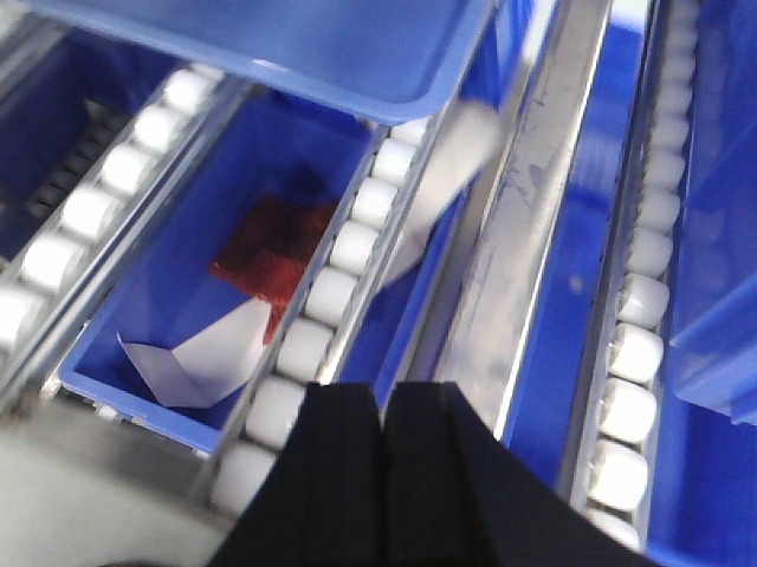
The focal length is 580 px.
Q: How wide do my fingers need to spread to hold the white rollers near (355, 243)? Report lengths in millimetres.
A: ~22 mm.
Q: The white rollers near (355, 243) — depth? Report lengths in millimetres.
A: ~340 mm.
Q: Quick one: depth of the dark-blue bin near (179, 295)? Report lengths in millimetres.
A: ~833 mm.
